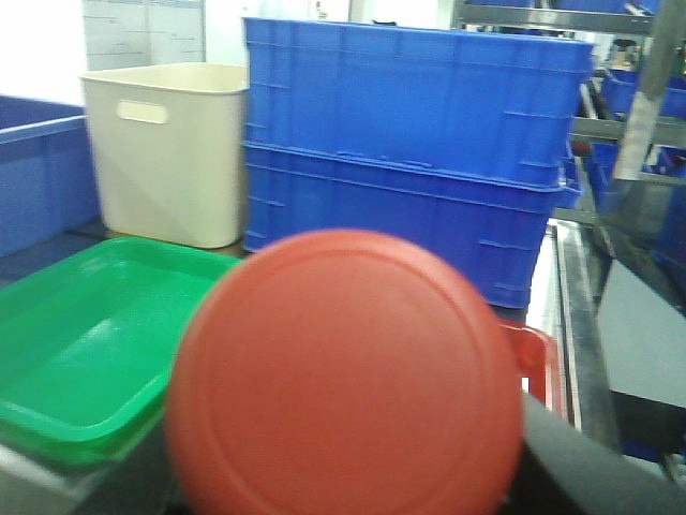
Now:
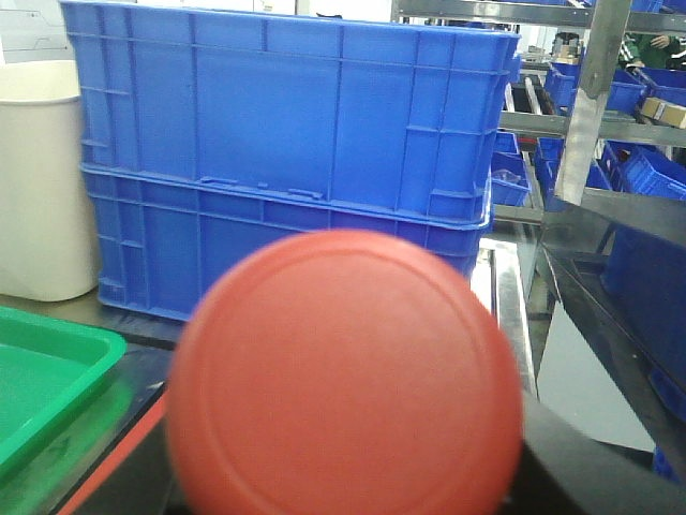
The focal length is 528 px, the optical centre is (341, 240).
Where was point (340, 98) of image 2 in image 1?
[452, 90]
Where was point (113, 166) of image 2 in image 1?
[268, 142]
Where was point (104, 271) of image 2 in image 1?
[250, 225]
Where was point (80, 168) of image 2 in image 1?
[242, 144]
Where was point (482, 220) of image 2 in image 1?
[557, 186]
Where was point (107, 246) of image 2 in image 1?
[255, 205]
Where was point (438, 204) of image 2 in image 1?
[525, 172]
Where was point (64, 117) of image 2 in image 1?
[233, 105]
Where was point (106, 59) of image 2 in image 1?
[272, 61]
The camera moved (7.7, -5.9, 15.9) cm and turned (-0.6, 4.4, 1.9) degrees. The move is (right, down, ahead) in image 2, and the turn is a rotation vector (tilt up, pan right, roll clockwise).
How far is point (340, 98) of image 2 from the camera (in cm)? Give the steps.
Match in image 1: (452, 90)
Lens distortion: small
Corrected for the turn = (452, 90) rotated by (0.6, -4.4, -1.9) degrees = (405, 83)
Disparity in x = 405 - 340 = 65 px
Pixels from centre = 405 - 341 = 64 px
Depth = (focal length × move right - pixels from centre × move ahead) / disparity = (528 × 7.7 - 64 × 15.9) / 65 = (4065.6 - 1017.6) / 65 = 3048 / 65 = 46.9 cm
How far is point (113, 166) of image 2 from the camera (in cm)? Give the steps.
Match in image 1: (268, 142)
Lens distortion: small
Corrected for the turn = (268, 142) rotated by (0.6, -4.4, -1.9) degrees = (223, 138)
Disparity in x = 223 - 113 = 110 px
Pixels from centre = 223 - 341 = -118 px
Depth = (focal length × move right - pixels from centre × move ahead) / disparity = (528 × 7.7 - (-118) × 15.9) / 110 = (4065.6 - (-1876.2)) / 110 = 5941.8 / 110 = 54.0 cm
